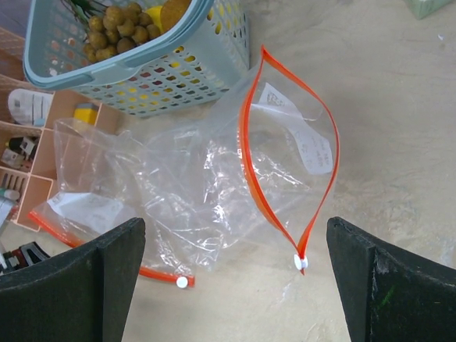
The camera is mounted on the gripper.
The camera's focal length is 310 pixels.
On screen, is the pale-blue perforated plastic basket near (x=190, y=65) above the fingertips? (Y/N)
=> Y.
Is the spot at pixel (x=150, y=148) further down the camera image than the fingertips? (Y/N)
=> N.
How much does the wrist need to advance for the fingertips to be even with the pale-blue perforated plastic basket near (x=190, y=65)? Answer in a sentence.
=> The forward distance from the fingertips along the gripper's axis to the pale-blue perforated plastic basket near (x=190, y=65) is 0.268 m.
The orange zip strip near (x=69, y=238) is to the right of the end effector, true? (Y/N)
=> N
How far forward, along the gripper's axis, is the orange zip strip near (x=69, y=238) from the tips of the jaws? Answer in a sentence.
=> The axial distance from the jaws to the orange zip strip near (x=69, y=238) is 0.132 m.
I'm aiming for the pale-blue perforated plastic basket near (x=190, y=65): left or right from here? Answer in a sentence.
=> In the photo, the pale-blue perforated plastic basket near (x=190, y=65) is found to the left of the gripper.
